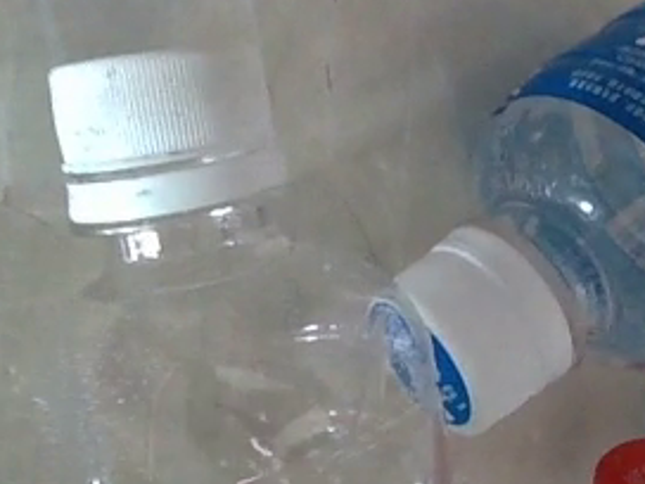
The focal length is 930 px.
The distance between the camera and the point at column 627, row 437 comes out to 9.5 inches.
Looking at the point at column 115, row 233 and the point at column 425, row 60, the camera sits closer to the point at column 115, row 233.
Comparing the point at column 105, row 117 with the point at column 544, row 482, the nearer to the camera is the point at column 105, row 117.
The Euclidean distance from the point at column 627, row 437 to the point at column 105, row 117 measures 6.8 inches.
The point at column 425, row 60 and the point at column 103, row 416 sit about 3.6 inches from each other.
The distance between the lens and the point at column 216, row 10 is 6.3 inches.
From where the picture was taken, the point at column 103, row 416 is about 6.2 inches away.
